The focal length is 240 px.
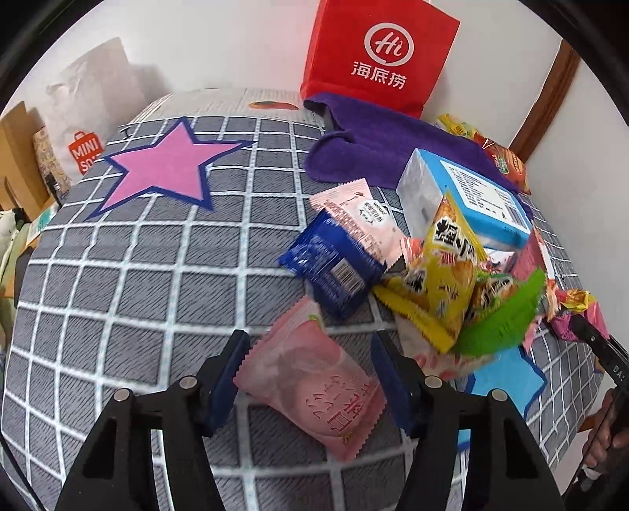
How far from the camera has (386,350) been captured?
92 millimetres

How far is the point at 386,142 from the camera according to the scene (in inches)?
11.67

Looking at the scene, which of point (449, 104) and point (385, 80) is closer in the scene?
point (385, 80)

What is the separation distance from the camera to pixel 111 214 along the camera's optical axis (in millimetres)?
148

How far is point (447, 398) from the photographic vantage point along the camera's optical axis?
62mm

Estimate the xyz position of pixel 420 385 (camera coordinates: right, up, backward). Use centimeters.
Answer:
(3.8, -3.8, -7.0)

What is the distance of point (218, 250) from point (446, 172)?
190 millimetres

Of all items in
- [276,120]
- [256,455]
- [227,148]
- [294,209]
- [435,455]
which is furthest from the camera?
[276,120]

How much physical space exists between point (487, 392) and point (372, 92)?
440 mm

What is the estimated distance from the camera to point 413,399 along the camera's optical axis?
65 millimetres

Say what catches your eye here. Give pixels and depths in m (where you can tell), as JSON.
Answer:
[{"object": "blue packet", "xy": [334, 267], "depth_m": 0.147}, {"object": "pink sachet", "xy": [362, 220], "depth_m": 0.170}, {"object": "pale pink snack packet", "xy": [315, 393]}]

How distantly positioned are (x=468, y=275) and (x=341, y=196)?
0.364 feet

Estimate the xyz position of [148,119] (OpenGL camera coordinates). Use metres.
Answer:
(-0.247, 0.234, -0.250)

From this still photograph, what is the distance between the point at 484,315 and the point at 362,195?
0.128m

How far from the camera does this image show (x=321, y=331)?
0.362 ft

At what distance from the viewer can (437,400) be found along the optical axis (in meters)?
0.062

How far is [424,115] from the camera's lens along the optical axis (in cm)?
44.9

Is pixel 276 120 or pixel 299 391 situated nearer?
pixel 299 391
